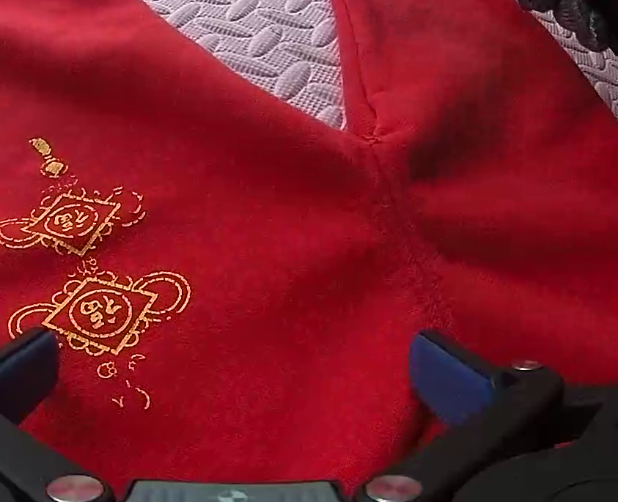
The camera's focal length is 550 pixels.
closest between the spot at (81, 113) and the spot at (402, 325): The spot at (402, 325).
depth reading for the spot at (124, 204): 0.199 meters.
the spot at (402, 325) ↔ the spot at (345, 247) distance: 0.034 meters.
range to the spot at (228, 470): 0.147 meters.
